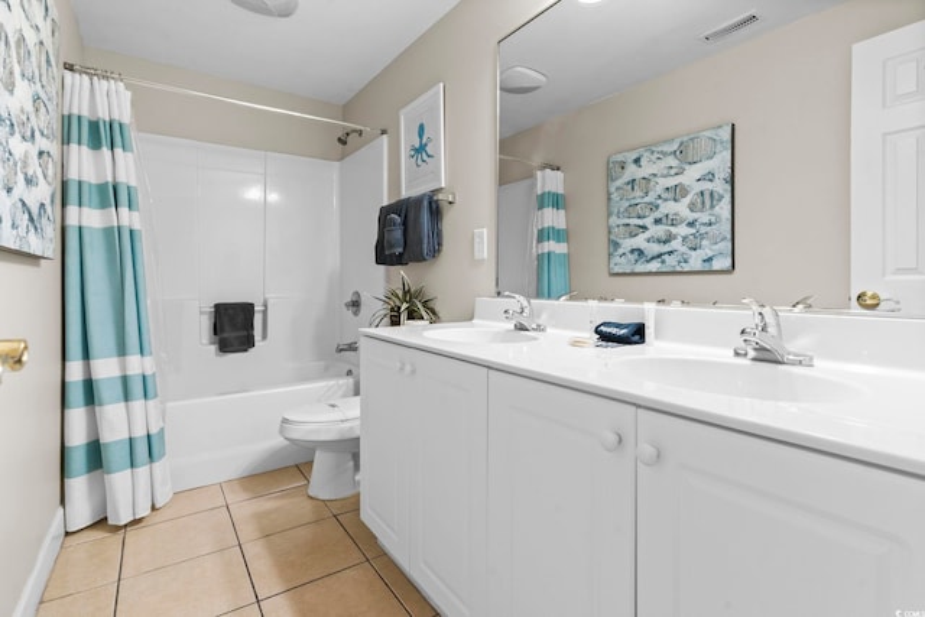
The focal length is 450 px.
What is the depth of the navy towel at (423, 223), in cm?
216.8
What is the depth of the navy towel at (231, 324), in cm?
287.1
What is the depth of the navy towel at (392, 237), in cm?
233.2
